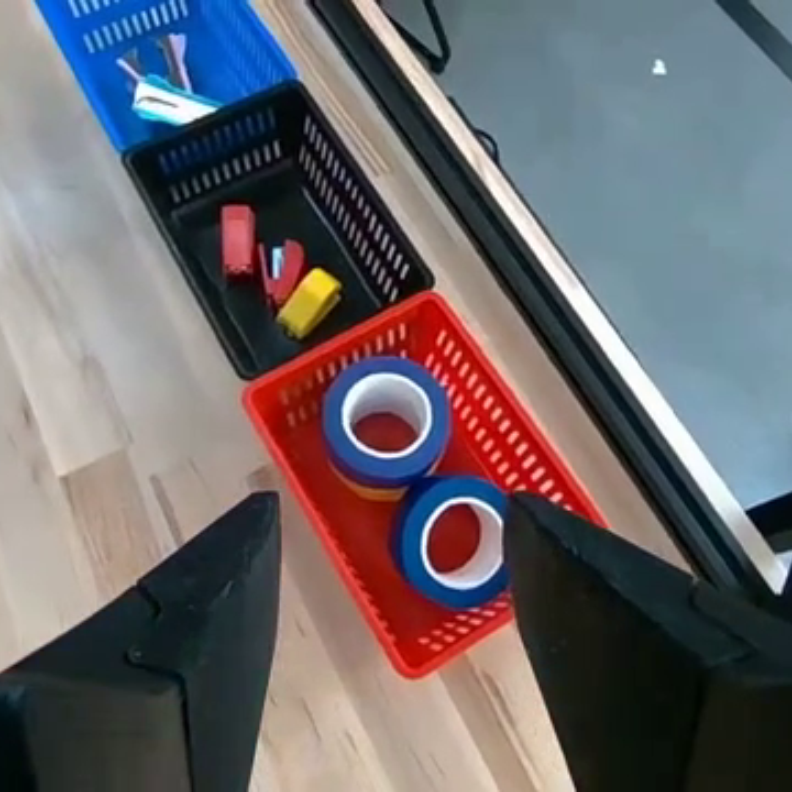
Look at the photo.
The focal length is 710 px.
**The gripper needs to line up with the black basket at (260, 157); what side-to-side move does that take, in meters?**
0.055 left

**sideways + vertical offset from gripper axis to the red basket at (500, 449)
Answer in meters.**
0.076 right, then 0.099 down

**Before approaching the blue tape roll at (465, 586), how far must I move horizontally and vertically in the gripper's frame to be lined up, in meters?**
0.053 right, then 0.146 down

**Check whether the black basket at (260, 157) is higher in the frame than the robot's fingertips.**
yes

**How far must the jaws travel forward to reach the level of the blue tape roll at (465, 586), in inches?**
7.3

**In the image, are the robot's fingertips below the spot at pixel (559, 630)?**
no

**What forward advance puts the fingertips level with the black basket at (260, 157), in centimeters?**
36.9

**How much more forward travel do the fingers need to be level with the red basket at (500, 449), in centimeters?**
23.7

